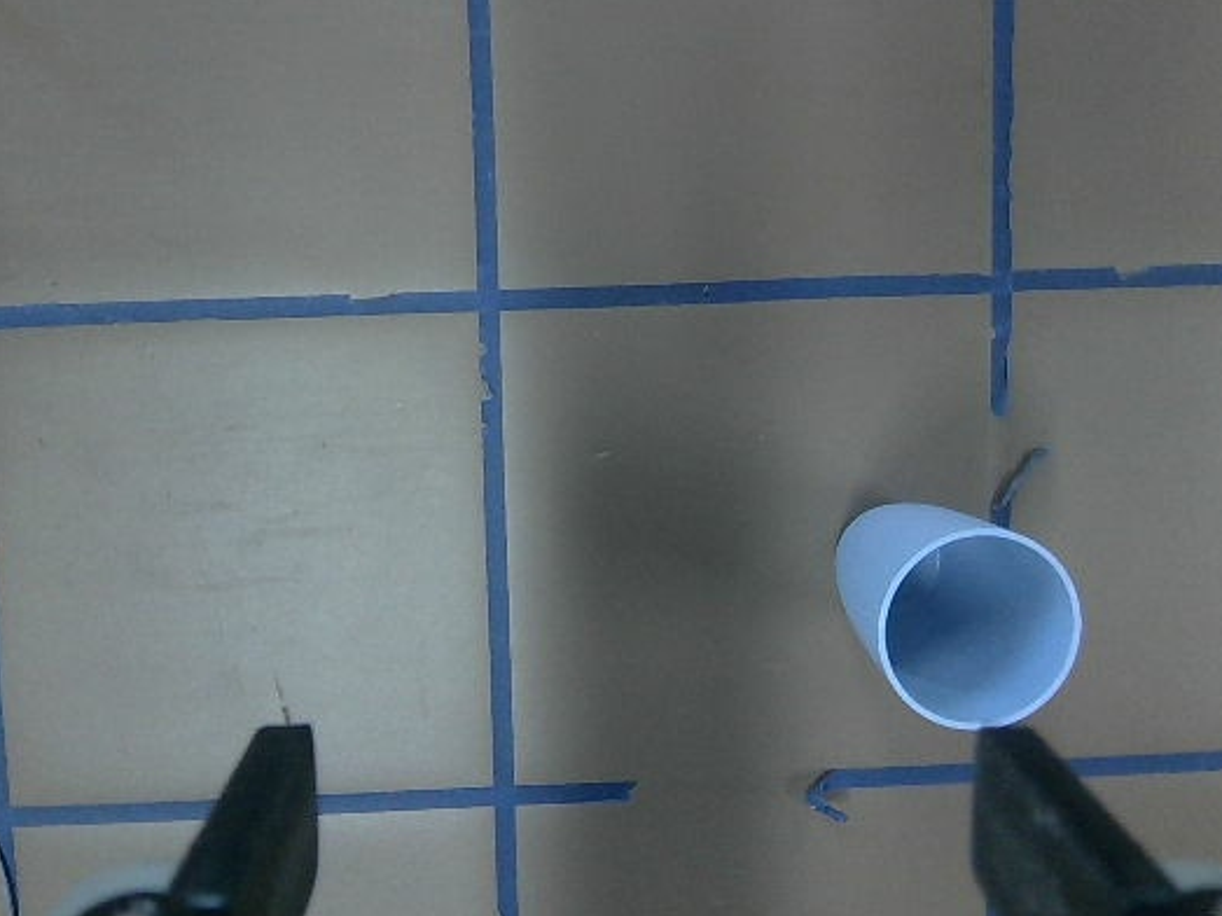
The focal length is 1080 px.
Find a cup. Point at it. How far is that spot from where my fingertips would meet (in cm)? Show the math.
Where the fingertips would meet: at (636, 751), depth ≈ 16.0 cm
Cup: at (963, 611), depth ≈ 49.4 cm
Ahead = object depth − fingertip depth = 49.4 − 16.0 = 33.4 cm
Right of the fingertips ≈ 17.4 cm
Down from the fingertips ≈ 5.7 cm
Distance = √(ahead² + right² + down²) = √(33.4² + 17.4² + 5.7²) = 38.1 cm
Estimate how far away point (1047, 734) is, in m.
0.530
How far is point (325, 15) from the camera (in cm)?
49.1
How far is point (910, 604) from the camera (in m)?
0.520
